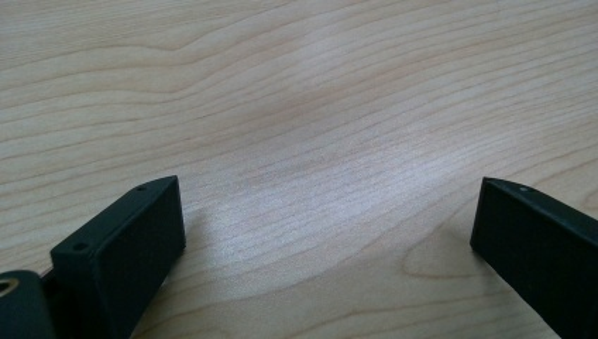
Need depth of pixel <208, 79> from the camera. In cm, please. 12.7 centimeters
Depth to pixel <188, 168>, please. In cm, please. 10.8 centimeters
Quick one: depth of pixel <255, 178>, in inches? 4.2 inches
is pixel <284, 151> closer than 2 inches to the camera no
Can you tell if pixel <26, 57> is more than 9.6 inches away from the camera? no
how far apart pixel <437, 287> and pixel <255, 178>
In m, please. 0.066 meters
